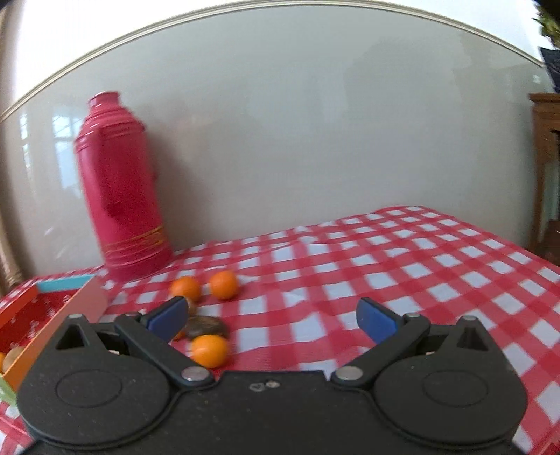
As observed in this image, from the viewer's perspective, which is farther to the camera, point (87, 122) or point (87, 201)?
point (87, 201)

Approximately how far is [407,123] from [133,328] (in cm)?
65.9

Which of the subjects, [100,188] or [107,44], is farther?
[107,44]

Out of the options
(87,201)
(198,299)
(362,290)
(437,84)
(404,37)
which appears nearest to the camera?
(362,290)

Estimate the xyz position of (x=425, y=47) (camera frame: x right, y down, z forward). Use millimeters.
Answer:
(404, -506, 462)

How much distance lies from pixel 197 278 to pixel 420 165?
0.566 m

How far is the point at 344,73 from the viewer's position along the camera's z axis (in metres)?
0.486

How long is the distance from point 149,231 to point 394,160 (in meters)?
0.553

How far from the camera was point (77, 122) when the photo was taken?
1.521 feet

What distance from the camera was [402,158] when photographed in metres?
0.551

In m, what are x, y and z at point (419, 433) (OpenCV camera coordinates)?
(0.028, 0.038, 0.033)

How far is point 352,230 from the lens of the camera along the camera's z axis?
0.486 meters

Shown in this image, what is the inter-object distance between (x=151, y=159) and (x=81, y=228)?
27.2cm

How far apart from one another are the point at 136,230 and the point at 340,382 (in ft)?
1.477

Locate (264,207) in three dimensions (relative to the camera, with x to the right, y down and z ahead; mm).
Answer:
(-20, -66, 564)

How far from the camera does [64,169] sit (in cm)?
49.3

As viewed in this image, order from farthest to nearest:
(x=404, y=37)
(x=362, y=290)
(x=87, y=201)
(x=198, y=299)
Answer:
(x=404, y=37) → (x=87, y=201) → (x=198, y=299) → (x=362, y=290)

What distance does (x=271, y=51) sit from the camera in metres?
0.463

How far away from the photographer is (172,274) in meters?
0.429

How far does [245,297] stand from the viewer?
328 millimetres

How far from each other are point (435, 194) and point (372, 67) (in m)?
0.358

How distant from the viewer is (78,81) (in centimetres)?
43.0

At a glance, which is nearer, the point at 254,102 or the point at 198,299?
the point at 198,299
